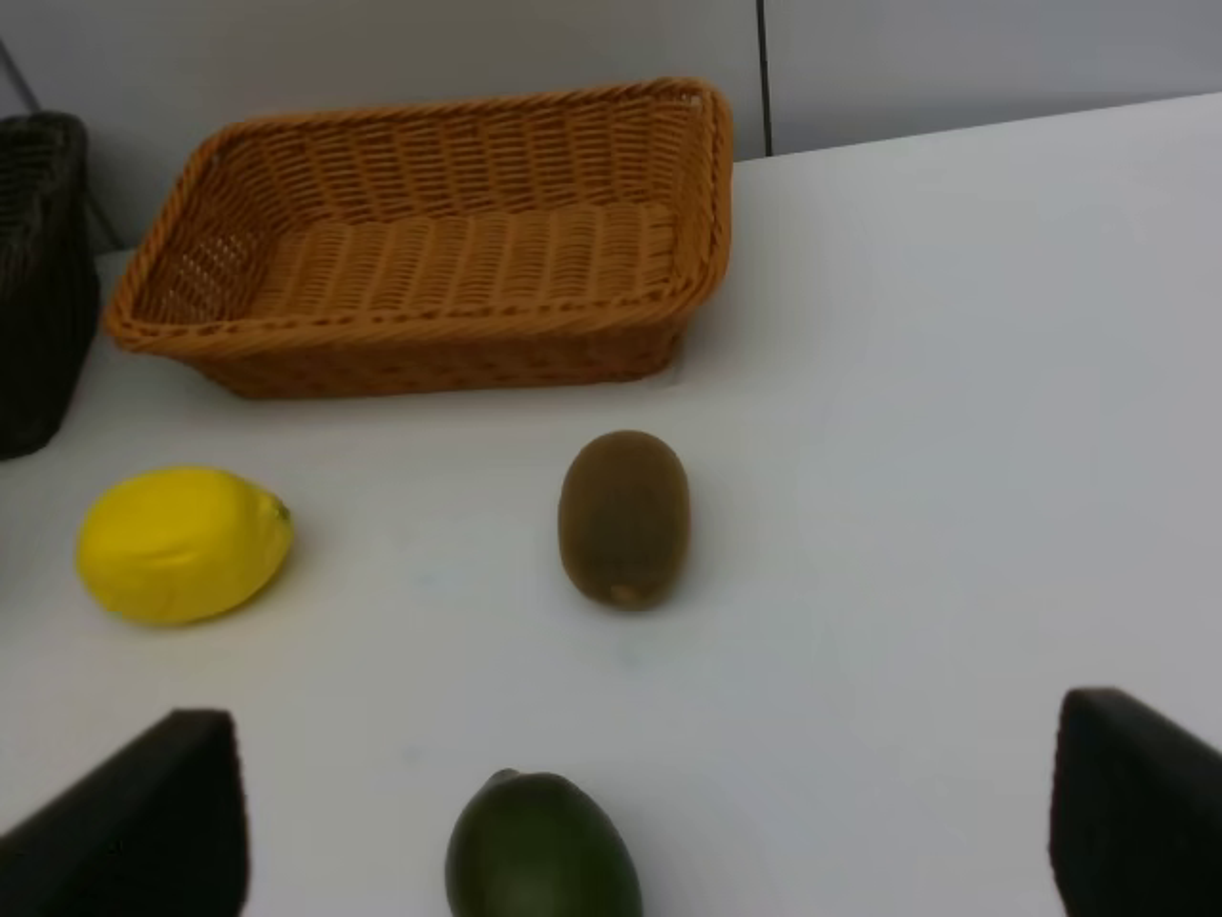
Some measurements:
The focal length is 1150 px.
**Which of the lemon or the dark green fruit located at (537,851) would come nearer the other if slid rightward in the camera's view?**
The lemon

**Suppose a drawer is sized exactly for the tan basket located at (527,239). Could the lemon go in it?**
Yes

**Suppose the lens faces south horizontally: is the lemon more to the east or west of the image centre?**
East

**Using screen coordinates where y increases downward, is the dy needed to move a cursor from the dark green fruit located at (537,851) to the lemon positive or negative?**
Negative

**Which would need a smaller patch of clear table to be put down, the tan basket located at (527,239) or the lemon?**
The lemon

